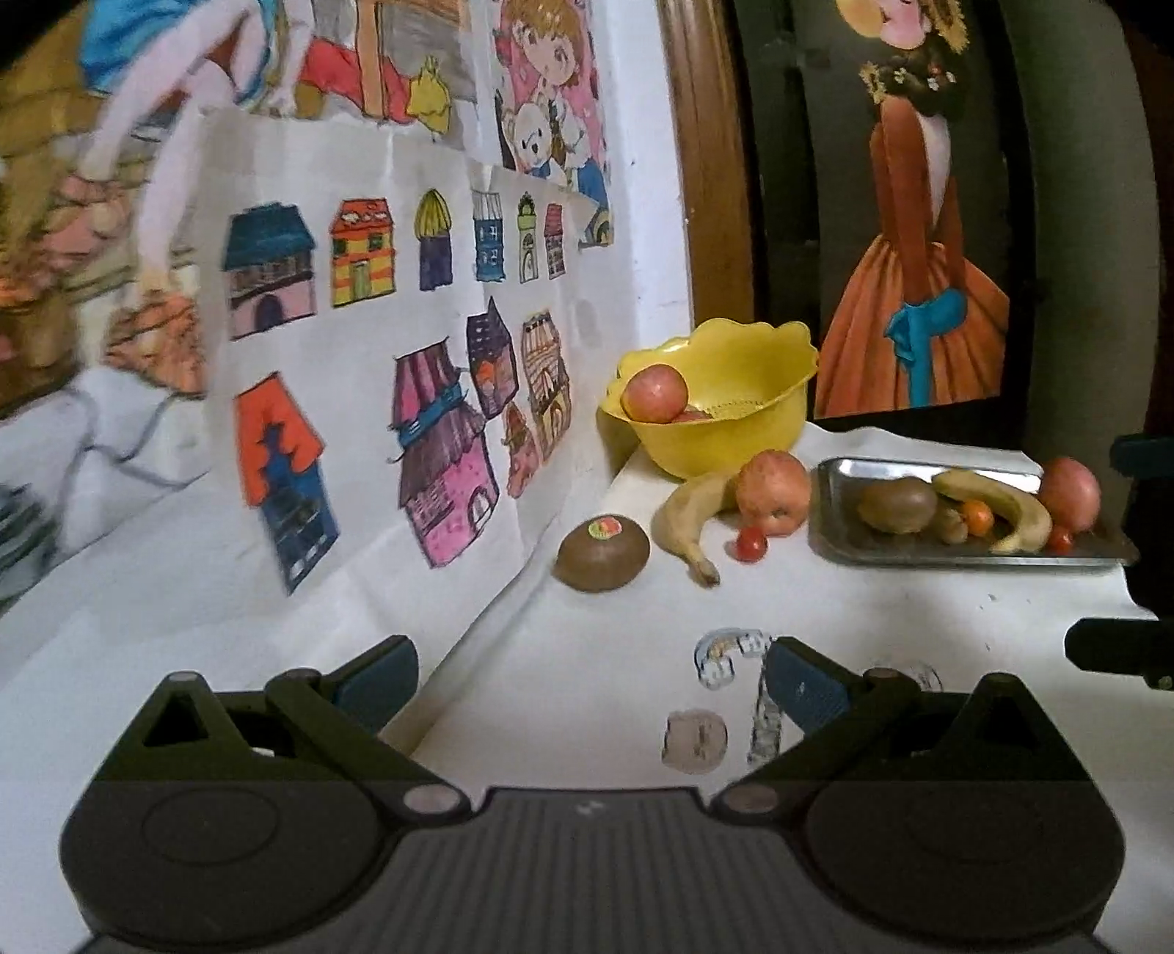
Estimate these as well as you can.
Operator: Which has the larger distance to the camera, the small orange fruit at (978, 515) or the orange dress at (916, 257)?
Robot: orange dress
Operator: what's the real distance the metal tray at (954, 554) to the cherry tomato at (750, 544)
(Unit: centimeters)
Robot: 16.5
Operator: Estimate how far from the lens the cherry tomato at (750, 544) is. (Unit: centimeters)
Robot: 39.0
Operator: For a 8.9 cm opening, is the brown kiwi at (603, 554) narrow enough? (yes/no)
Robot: yes
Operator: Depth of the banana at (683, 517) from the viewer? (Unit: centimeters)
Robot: 41.9
